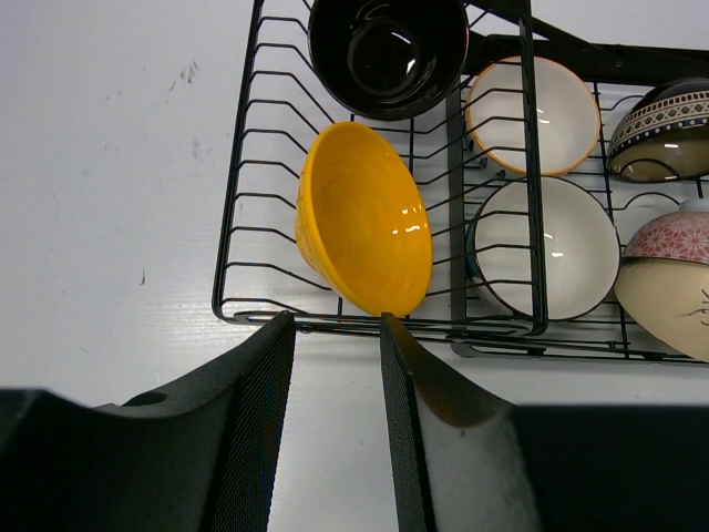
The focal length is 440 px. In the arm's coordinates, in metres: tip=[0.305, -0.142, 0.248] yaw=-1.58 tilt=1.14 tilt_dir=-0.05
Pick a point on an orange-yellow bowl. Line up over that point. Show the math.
Orange-yellow bowl: at (362, 232)
Where the gripper would land: (328, 359)
Offset right in the picture ≈ 0.020 m
Offset up in the picture ≈ 0.077 m
Picture right, in the arm's axes = (cos(yaw), sin(yaw)) = (cos(-1.58), sin(-1.58)) = (-0.009, -1.000)
Picture up, in the arm's axes = (-sin(yaw), cos(yaw)) = (1.000, -0.009)
Move = offset right * picture right + offset up * picture up = 0.020 * (-0.009, -1.000) + 0.077 * (1.000, -0.009) = (0.077, -0.021) m
Goal = tip + move = (0.305, -0.142) + (0.077, -0.021) = (0.382, -0.163) m
Distance to move = sqrt(0.077^2 + (-0.021)^2) = 0.080 m
Already lined up (within 0.02 m)? 0.080 >= 0.02, so no
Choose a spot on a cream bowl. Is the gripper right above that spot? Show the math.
Cream bowl: at (567, 110)
Where the gripper would land: (328, 359)
Offset right in the picture ≈ 0.201 m
Offset up in the picture ≈ 0.209 m
Picture right, in the arm's axes = (cos(yaw), sin(yaw)) = (cos(-1.58), sin(-1.58)) = (-0.009, -1.000)
Picture up, in the arm's axes = (-sin(yaw), cos(yaw)) = (1.000, -0.009)
Move = offset right * picture right + offset up * picture up = 0.201 * (-0.009, -1.000) + 0.209 * (1.000, -0.009) = (0.207, -0.203) m
Goal = tip + move = (0.305, -0.142) + (0.207, -0.203) = (0.512, -0.345) m
Distance to move = sqrt(0.207^2 + (-0.203)^2) = 0.290 m
Lined up (within 0.02 m)? 0.290 >= 0.02, so no
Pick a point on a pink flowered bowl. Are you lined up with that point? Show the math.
Pink flowered bowl: at (678, 235)
Where the gripper would land: (328, 359)
Offset right in the picture ≈ 0.255 m
Offset up in the picture ≈ 0.086 m
Picture right, in the arm's axes = (cos(yaw), sin(yaw)) = (cos(-1.58), sin(-1.58)) = (-0.009, -1.000)
Picture up, in the arm's axes = (-sin(yaw), cos(yaw)) = (1.000, -0.009)
Move = offset right * picture right + offset up * picture up = 0.255 * (-0.009, -1.000) + 0.086 * (1.000, -0.009) = (0.084, -0.256) m
Goal = tip + move = (0.305, -0.142) + (0.084, -0.256) = (0.389, -0.398) m
Distance to move = sqrt(0.084^2 + (-0.256)^2) = 0.269 m
Lined up (within 0.02 m)? 0.269 >= 0.02, so no
